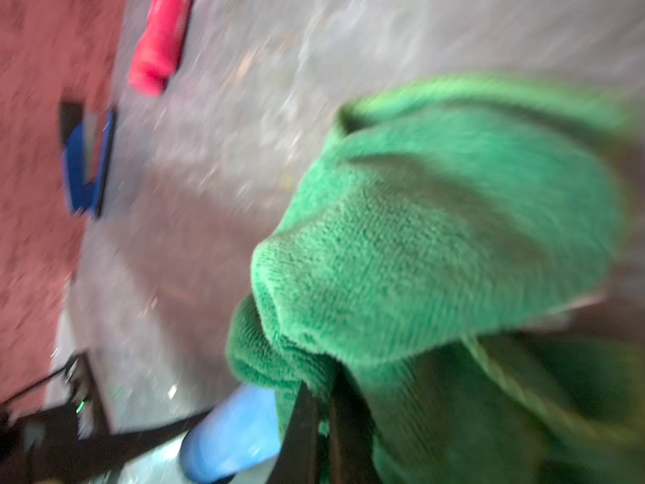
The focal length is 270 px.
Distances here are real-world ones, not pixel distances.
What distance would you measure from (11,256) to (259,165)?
584 millimetres

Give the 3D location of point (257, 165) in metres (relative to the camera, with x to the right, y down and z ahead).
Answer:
(-0.042, -0.046, 0.175)

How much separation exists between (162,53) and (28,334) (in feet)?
1.96

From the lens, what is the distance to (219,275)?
7.68 inches

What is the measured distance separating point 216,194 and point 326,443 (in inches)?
6.96

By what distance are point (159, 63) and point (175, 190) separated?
115mm

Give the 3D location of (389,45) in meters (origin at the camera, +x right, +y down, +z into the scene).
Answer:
(0.030, -0.082, 0.119)

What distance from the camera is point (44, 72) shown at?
428 mm

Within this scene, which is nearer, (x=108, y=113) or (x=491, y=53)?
(x=491, y=53)

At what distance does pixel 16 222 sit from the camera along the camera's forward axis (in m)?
0.46

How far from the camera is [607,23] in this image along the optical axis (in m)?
0.07

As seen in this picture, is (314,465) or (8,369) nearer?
(314,465)

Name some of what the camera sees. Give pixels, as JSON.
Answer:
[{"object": "cloth", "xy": [446, 234]}]

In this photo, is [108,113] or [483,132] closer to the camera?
[483,132]

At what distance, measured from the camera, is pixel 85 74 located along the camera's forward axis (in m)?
0.46

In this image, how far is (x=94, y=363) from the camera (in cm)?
38.0

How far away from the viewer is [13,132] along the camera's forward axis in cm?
42.7

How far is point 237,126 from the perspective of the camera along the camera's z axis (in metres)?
0.19
